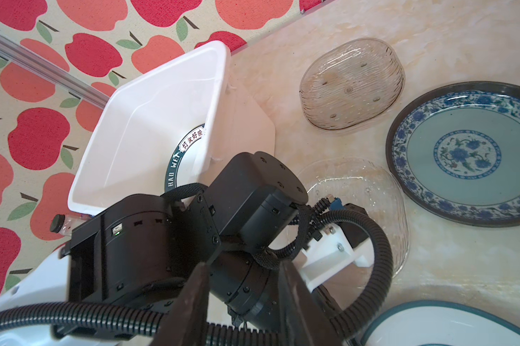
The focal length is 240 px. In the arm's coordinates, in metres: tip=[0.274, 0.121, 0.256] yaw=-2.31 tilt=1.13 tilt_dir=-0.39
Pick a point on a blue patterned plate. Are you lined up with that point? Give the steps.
Blue patterned plate: pixel (473, 153)
Spot straight below the gripper: (366, 294)
Gap right in the image ≈ 0.137 m
Gap up in the image ≈ 0.120 m
Image right, in the arm's axes = (cos(yaw), sin(yaw)) = (cos(-2.31), sin(-2.31)) = (-0.674, -0.739)
Image up, in the arm's axes = (-sin(yaw), cos(yaw)) = (0.739, -0.674)
Move = gap right × image right + gap up × image up = 0.137 × (-0.674, -0.739) + 0.120 × (0.739, -0.674) = (-0.004, -0.182) m
New position = tip + move = (0.274, 0.121) + (-0.004, -0.182) = (0.270, -0.061) m
Length of the move = √((-0.004)² + (-0.182)²) = 0.182 m
Lined up (within 0.02 m)? 0.182 ≥ 0.02, so no
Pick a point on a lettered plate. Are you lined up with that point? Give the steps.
Lettered plate: pixel (188, 146)
Spot straight below the gripper: (366, 294)
Gap right in the image ≈ -0.289 m
Gap up in the image ≈ 0.258 m
Image right, in the arm's axes = (cos(yaw), sin(yaw)) = (cos(-2.31), sin(-2.31)) = (-0.674, -0.739)
Image up, in the arm's axes = (-sin(yaw), cos(yaw)) = (0.739, -0.674)
Move = gap right × image right + gap up × image up = -0.289 × (-0.674, -0.739) + 0.258 × (0.739, -0.674) = (0.385, 0.040) m
New position = tip + move = (0.274, 0.121) + (0.385, 0.040) = (0.659, 0.161) m
Length of the move = √(0.385² + 0.040²) = 0.387 m
Lined up (within 0.02 m)? 0.387 ≥ 0.02, so no
